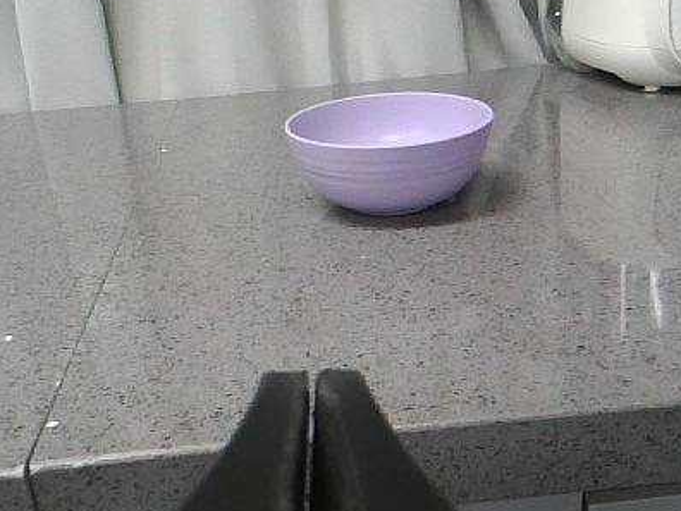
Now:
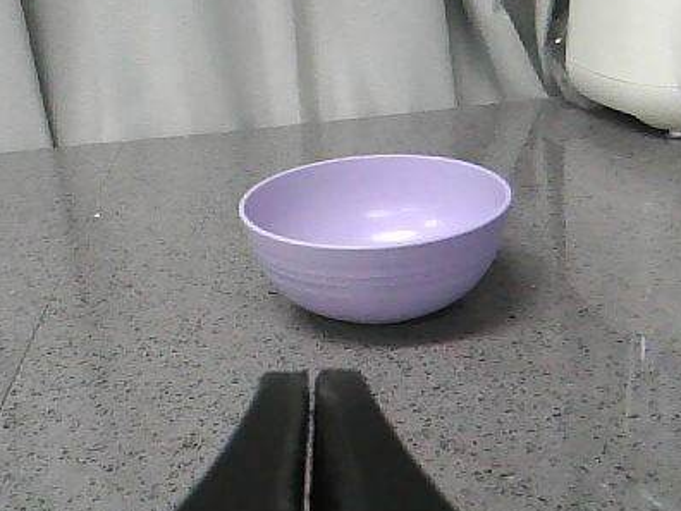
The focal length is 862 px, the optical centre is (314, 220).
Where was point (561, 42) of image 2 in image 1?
[559, 14]
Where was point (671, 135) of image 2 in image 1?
[646, 89]
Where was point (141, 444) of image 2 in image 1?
[216, 282]
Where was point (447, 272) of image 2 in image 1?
[441, 168]
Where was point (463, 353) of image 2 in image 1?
[452, 231]
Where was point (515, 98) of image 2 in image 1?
[518, 65]
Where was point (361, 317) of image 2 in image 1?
[376, 204]
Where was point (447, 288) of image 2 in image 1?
[441, 181]
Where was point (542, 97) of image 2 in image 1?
[542, 63]
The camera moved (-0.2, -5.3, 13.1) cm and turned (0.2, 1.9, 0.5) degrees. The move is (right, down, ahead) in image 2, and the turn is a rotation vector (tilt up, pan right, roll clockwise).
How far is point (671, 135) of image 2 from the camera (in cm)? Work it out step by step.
Match in image 1: (646, 89)
Lens distortion: small
Corrected for the turn = (646, 89) rotated by (-0.2, -1.9, -0.5) degrees = (612, 91)
Shift in x = 612 − 671 = -59 px
Pixels from centre = 612 − 314 = 298 px
Depth = (focal length × move right − pixels from centre × move ahead) / shift = (862 × (-0.2) − 298 × 13.1) / (-59) = (-172.4 − 3903.8) / (-59) = -4076.2 / (-59) = 69.1 cm
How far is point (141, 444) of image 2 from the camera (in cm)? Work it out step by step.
Match in image 1: (216, 282)
Lens distortion: small
Corrected for the turn = (216, 282) rotated by (-0.2, -1.9, -0.5) degrees = (187, 286)
Shift in y = 286 − 444 = -158 px
Pixels from centre = 286 − 220 = 66 px
Depth = (focal length × move down − pixels from centre × move ahead) / shift = (862 × (-5.3) − 66 × 13.1) / (-158) = (-4568.6 − 864.6) / (-158) = -5433.2 / (-158) = 34.4 cm
